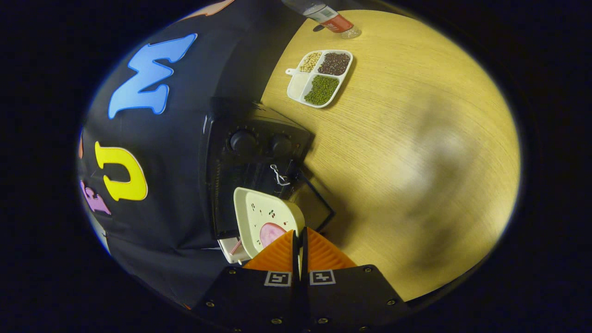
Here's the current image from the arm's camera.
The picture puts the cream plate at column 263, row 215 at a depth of 8 inches.
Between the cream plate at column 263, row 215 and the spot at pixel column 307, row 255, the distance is 5 inches.
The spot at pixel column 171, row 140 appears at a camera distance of 13 inches.
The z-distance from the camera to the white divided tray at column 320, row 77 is 9 inches.
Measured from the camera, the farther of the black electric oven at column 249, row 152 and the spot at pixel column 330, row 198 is the spot at pixel column 330, row 198.
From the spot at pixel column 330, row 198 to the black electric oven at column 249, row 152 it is 7 inches.
